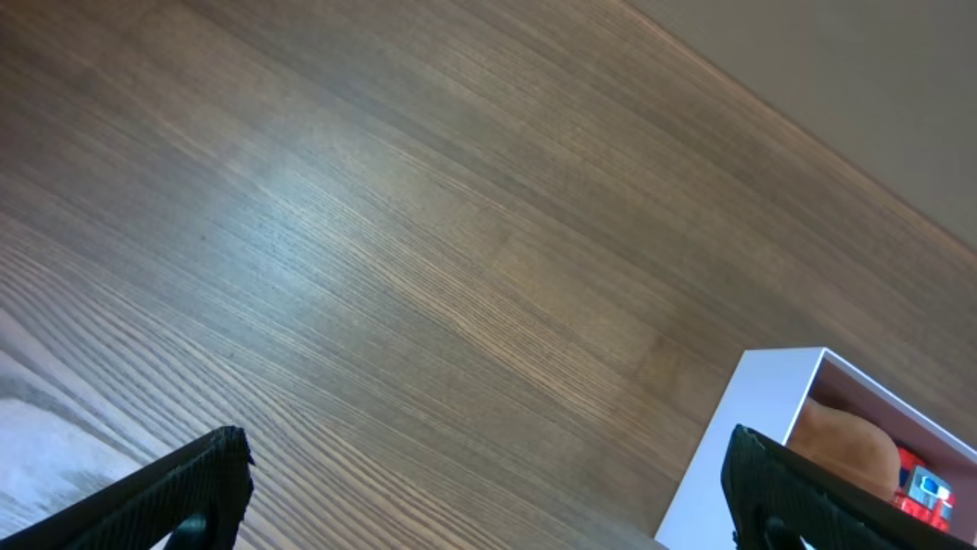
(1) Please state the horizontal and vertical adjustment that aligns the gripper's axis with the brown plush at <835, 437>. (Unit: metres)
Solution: Right 0.272 m, down 0.211 m.
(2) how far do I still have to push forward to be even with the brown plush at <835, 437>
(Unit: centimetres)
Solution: 21.9 cm.
